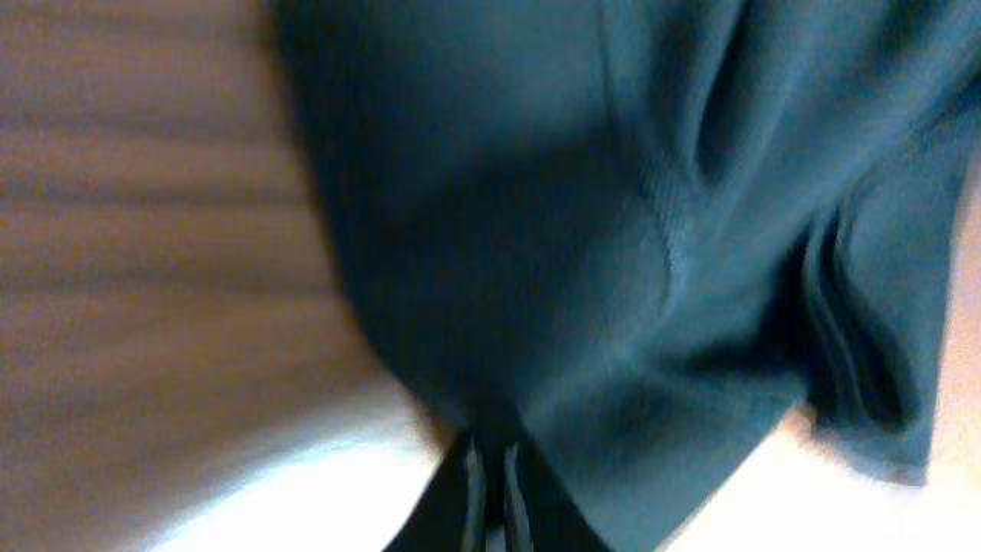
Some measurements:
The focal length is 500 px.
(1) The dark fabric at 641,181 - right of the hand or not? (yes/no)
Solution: yes
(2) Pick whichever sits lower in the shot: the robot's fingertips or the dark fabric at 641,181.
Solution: the robot's fingertips
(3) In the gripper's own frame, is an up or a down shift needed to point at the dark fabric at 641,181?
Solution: up
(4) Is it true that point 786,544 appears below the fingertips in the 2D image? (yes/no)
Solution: yes
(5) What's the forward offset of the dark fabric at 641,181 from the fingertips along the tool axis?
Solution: 2.5 inches
